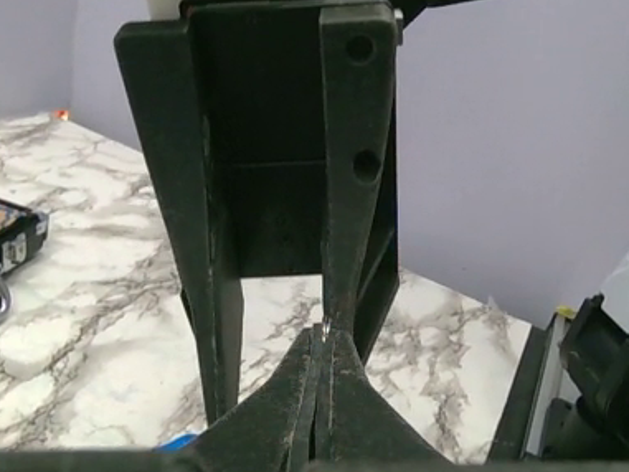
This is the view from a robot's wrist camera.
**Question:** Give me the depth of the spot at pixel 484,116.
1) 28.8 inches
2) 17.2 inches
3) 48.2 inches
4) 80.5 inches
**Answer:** 1

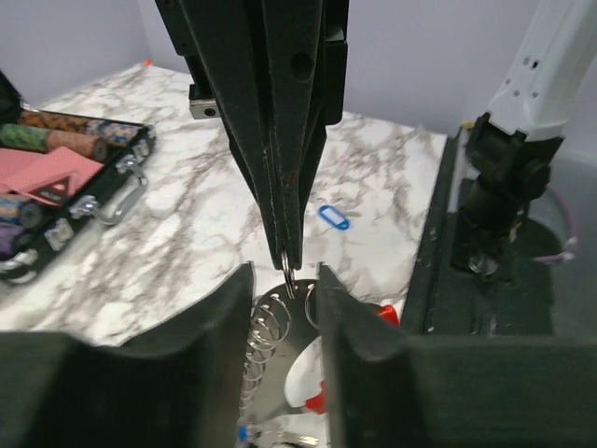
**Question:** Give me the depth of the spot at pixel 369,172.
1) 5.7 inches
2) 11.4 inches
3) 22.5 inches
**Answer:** 3

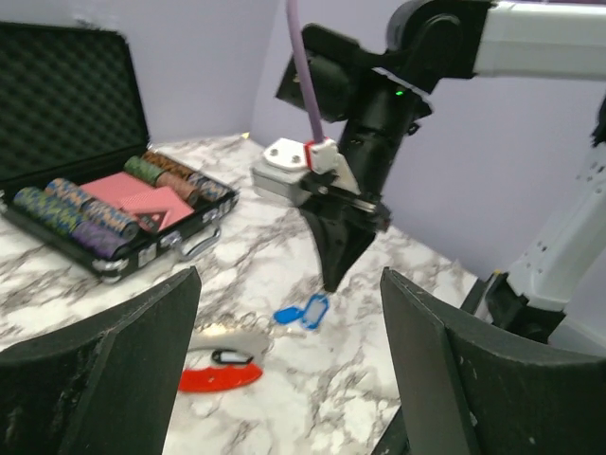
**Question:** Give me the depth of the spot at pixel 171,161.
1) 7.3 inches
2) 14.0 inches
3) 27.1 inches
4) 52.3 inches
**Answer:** 3

